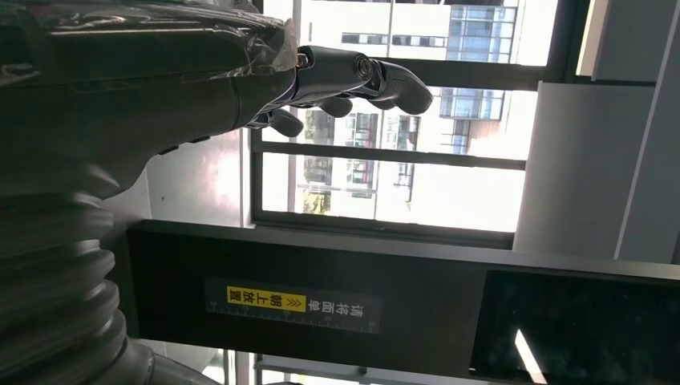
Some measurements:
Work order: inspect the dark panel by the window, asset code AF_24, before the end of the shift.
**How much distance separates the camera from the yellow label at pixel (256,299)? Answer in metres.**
0.351

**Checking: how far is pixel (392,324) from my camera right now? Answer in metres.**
0.339

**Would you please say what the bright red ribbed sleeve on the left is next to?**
The ribbed sleeve is dark grey, not red

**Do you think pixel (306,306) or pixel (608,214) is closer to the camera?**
pixel (306,306)

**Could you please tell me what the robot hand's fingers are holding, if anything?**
Nothing, they look empty

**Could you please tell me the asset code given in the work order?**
The asset code in the work order is AF_24.

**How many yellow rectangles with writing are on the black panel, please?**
One

